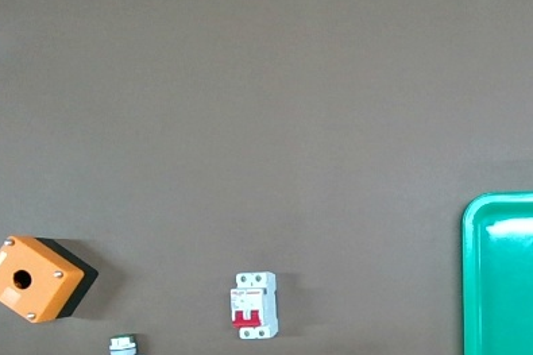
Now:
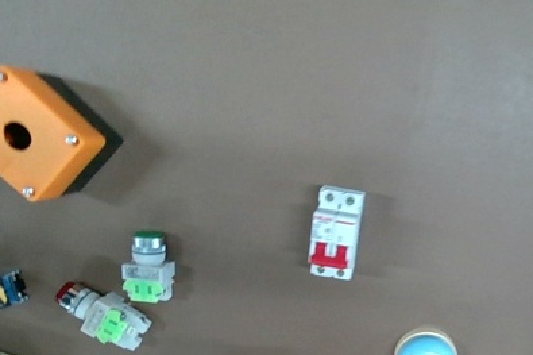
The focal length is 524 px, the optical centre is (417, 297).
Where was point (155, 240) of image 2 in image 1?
[126, 339]
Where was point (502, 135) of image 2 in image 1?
[365, 212]
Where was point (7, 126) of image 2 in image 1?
[15, 274]
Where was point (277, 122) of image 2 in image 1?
[204, 237]
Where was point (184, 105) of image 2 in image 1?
[138, 239]
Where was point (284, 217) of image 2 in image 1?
[220, 305]
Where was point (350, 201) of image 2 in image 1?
[258, 279]
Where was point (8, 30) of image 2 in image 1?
[17, 215]
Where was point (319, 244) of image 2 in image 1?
[237, 312]
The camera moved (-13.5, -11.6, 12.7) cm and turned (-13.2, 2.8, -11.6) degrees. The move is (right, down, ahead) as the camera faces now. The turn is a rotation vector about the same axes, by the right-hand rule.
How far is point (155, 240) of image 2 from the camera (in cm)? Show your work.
Same point in image 1: (126, 339)
Lens distortion: small
With the camera's turn undone = (126, 339) rotated by (13.2, -2.8, 11.6) degrees = (95, 152)
Disparity in y = 152 - 240 = -88 px
Pixels from centre = 152 - 297 = -145 px
Depth = (focal length × move down - pixels from centre × move ahead) / disparity = (524 × (-11.6) - (-145) × 12.7) / (-88) = (-6078.4 - (-1841.5)) / (-88) = -4236.9 / (-88) = 48.1 cm
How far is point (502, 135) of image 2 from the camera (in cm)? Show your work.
Same point in image 1: (365, 212)
Lens distortion: small
With the camera's turn undone = (365, 212) rotated by (13.2, -2.8, 11.6) degrees = (367, 68)
Disparity in x = 367 - 502 = -135 px
Pixels from centre = 367 - 417 = -50 px
Depth = (focal length × move right - pixels from centre × move ahead) / disparity = (524 × (-13.5) - (-50) × 12.7) / (-135) = (-7074 - (-635)) / (-135) = -6439 / (-135) = 47.7 cm
